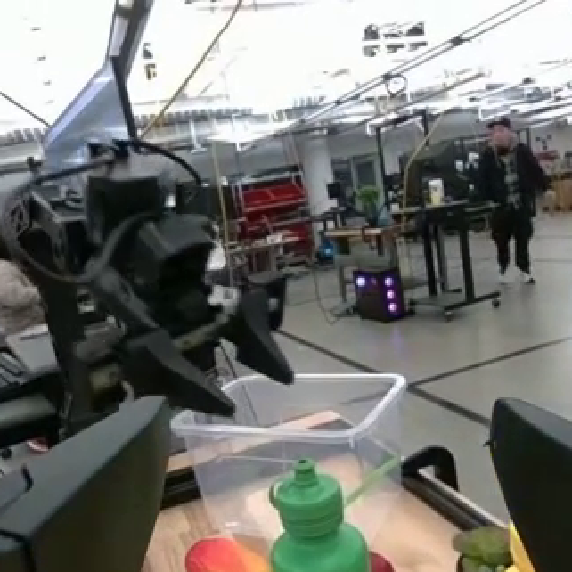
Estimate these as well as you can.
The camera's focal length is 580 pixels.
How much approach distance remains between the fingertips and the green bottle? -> 0.224 metres along the approach axis.
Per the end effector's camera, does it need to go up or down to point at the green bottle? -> Should be down.
